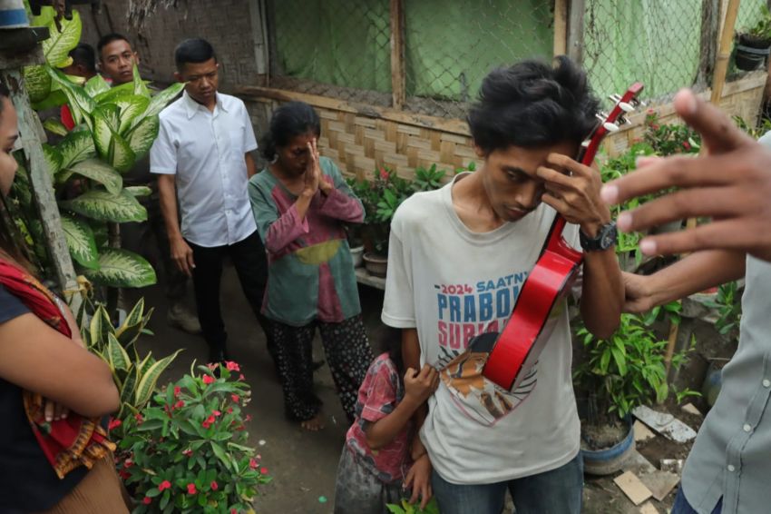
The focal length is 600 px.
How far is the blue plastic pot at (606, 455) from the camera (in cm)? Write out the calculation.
Endpoints: (631, 417), (585, 473)
Actual span: about 38.1 cm
Span in pixels = sqrt((631 - 585)^2 + (473 - 417)^2) = 72 px
Distance = focal length * actual span / span in pixels = 600 * 38.1 / 72 = 317.5 cm
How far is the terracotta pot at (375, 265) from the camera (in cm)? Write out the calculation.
Endpoints: (375, 254), (375, 276)
Actual span: about 16.7 cm
Span in pixels = 276 - 254 = 22 px
Distance = focal length * actual span / span in pixels = 600 * 16.7 / 22 = 455.5 cm
